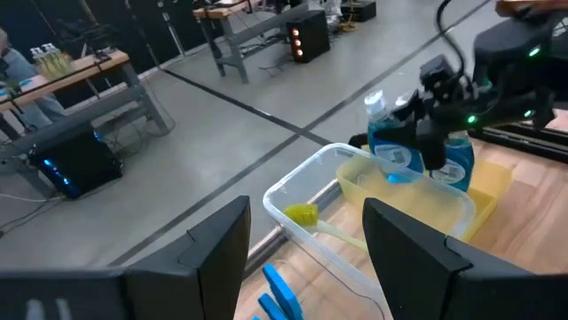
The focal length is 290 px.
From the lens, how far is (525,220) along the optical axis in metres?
0.48

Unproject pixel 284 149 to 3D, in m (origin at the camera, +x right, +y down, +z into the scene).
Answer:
(-0.011, -0.101, 2.306)

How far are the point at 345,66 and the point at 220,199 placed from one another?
217.8 centimetres

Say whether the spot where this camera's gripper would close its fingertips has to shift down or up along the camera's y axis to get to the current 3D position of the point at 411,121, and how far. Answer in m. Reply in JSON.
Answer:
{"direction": "up", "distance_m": 0.079}

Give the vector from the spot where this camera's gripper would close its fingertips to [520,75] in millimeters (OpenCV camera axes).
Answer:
(259, -119, 216)

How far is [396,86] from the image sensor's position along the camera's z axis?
8.828ft

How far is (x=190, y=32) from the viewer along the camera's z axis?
4.86 meters

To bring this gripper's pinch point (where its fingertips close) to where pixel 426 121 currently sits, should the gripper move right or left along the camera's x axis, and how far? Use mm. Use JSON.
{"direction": "right", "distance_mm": 179}

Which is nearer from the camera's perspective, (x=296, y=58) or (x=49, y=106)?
(x=49, y=106)

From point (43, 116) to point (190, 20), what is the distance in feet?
10.35

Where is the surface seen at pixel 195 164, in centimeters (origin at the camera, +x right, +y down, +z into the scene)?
(-75.8, 2.0, 241.8)

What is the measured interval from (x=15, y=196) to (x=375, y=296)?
3475 mm

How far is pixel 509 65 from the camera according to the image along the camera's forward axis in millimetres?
321

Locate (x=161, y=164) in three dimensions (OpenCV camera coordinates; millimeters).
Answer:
(-1110, 14, 2553)

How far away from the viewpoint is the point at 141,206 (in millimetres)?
2156

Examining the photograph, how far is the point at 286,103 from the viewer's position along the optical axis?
289.5 cm

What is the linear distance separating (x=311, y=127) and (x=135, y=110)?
5.827 ft

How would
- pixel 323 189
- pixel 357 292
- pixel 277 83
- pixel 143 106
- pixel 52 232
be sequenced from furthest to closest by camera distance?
pixel 277 83, pixel 143 106, pixel 52 232, pixel 323 189, pixel 357 292

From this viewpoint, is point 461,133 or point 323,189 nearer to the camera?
point 461,133

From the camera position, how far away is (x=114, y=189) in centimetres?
240.4

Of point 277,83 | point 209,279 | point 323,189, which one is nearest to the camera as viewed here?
point 209,279

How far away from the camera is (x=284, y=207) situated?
1.573ft

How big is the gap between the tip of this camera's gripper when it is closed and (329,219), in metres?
0.49

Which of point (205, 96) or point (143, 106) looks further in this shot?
point (205, 96)

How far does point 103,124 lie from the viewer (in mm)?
2668

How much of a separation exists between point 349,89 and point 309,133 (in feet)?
2.56

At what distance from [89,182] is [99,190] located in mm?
105
